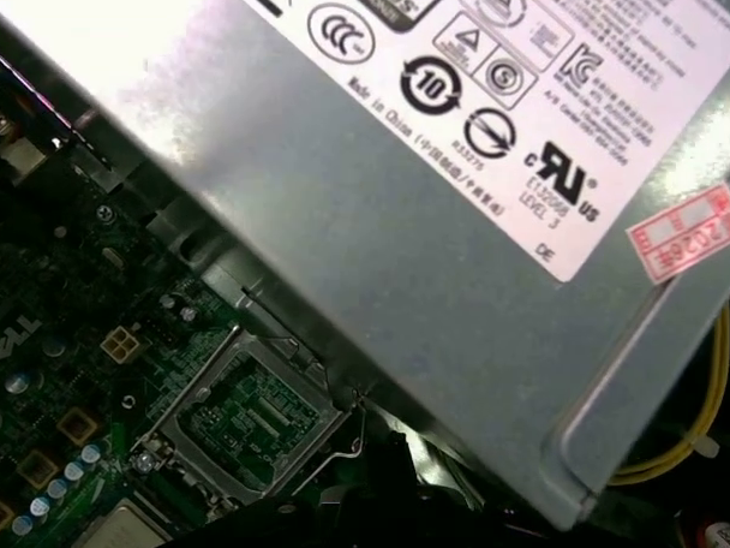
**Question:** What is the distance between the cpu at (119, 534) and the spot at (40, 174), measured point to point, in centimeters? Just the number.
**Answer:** 12.3

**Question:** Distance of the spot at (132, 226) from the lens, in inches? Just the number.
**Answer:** 7.1

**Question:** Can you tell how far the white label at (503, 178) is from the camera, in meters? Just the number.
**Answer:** 0.051

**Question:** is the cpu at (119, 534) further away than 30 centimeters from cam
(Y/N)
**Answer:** N.

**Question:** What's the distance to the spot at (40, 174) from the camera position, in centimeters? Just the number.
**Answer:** 15.5

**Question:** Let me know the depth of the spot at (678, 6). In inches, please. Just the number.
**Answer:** 2.3

